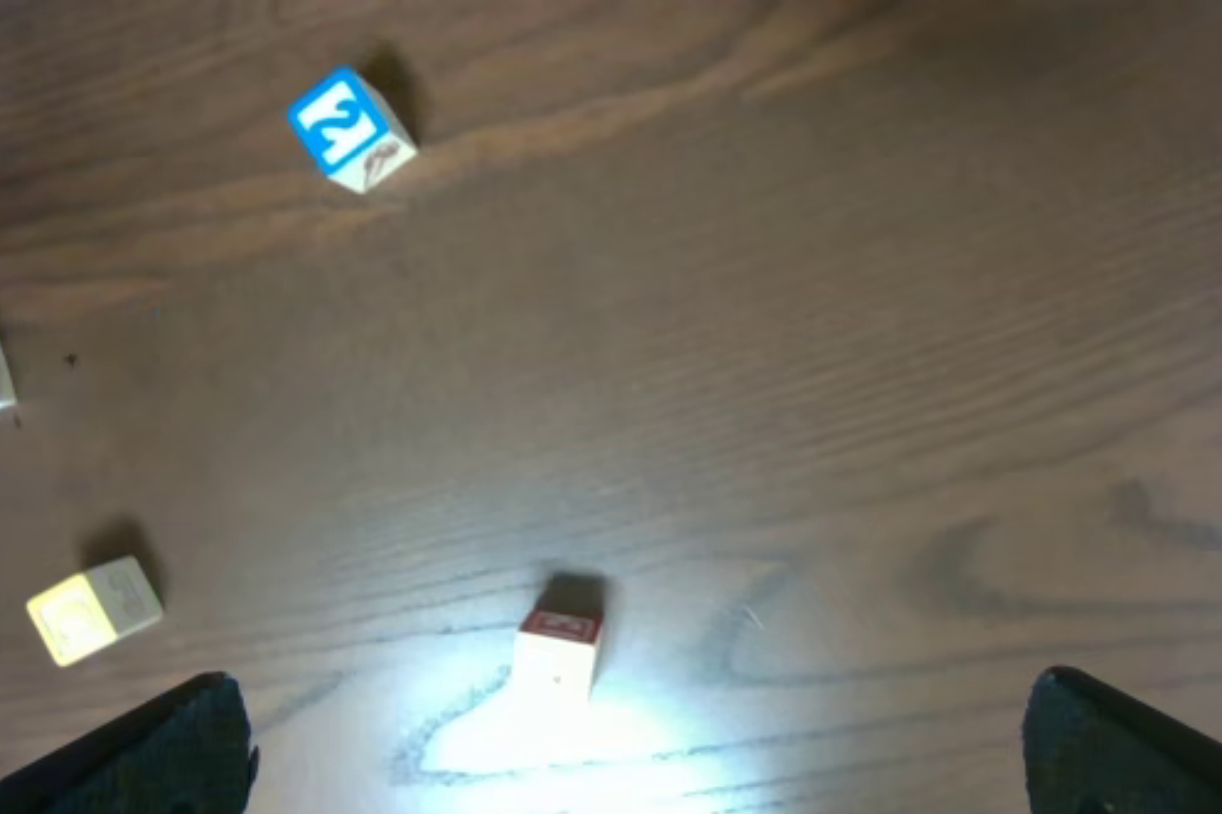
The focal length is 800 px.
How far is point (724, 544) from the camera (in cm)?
31.9
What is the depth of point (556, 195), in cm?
31.2
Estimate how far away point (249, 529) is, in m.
0.338
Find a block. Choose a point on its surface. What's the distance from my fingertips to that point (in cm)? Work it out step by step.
Where the fingertips would meet: at (622, 732), depth ≈ 9.5 cm
Block: at (99, 606), depth ≈ 31.5 cm
Forward = object depth - fingertip depth = 31.5 - 9.5 = 22.0 cm
Right of the fingertips ≈ -20.9 cm
Down from the fingertips ≈ 3.2 cm
Distance = sqrt(forward^2 + right^2 + down^2) = sqrt(22.0^2 + (-20.9)^2 + 3.2^2) = 30.5 cm
